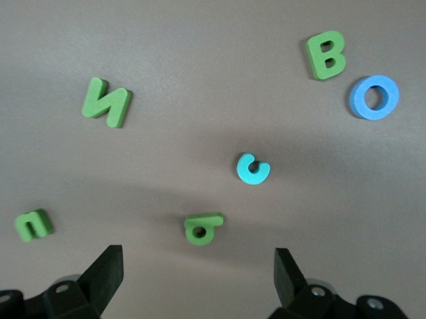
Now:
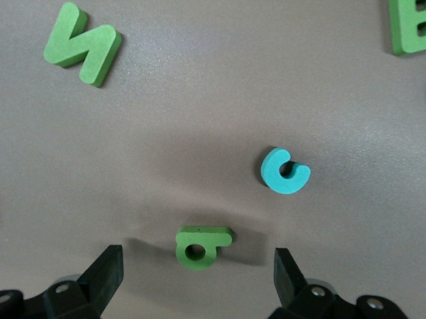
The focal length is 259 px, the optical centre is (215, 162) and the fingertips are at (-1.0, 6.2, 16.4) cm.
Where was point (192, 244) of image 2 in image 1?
[196, 227]
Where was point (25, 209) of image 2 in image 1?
[78, 217]
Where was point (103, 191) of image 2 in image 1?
[130, 197]
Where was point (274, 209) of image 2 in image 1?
[250, 196]
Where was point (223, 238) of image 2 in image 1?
[217, 220]
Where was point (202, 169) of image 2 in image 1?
[196, 174]
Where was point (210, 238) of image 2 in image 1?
[207, 221]
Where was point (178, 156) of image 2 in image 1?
[178, 167]
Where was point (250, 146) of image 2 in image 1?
[227, 154]
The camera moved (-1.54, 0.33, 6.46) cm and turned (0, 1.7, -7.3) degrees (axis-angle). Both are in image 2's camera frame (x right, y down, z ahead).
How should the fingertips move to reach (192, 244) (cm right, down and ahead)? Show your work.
In image 1: (196, 227)
Lens distortion: small
Corrected for the turn = (196, 227) rotated by (0, -1.7, 7.3) degrees = (180, 224)
Shift in y = 224 - 244 = -20 px
Pixels from centre = 224 - 162 = 62 px
Depth = (focal length · move down - pixels from centre · move ahead) / shift = (259 · 0.33 - 62 · 6.46) / (-20) = (85.47 - 400.52) / (-20) = -315.05 / (-20) = 15.8 cm
Right of the camera = (x - centre x) · depth / focal length = (192 - 215) · 15.8 / 259 = -1.4 cm
Down from the camera = (y - centre y) · depth / focal length = (244 - 162) · 15.8 / 259 = 5.0 cm
Offset = (right, down, depth) - fingertips = (-1.4, 5.0, 15.8) - (-1.0, 6.2, 16.4) = (-0.4, -1.2, -0.6) cm
Would closing now pinch that exact spot? maybe
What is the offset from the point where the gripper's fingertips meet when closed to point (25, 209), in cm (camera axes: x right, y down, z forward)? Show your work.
In image 1: (78, 217)
Lens distortion: small
Corrected for the turn = (78, 217) rotated by (0, -1.7, 7.3) degrees = (62, 199)
Shift in x = 62 - 25 = 37 px
Pixels from centre = 62 - 215 = -153 px
Depth = (focal length · move right - pixels from centre · move ahead) / shift = (259 · (-1.54) - (-153) · 6.46) / 37 = (-398.86 - (-988.38)) / 37 = 589.52 / 37 = 15.9 cm
Right of the camera = (x - centre x) · depth / focal length = (25 - 215) · 15.9 / 259 = -11.7 cm
Down from the camera = (y - centre y) · depth / focal length = (209 - 162) · 15.9 / 259 = 2.9 cm
Offset = (right, down, depth) - fingertips = (-11.7, 2.9, 15.9) - (-1.0, 6.2, 16.4) = (-10.7, -3.3, -0.5) cm
Would closing now pinch that exact spot? no
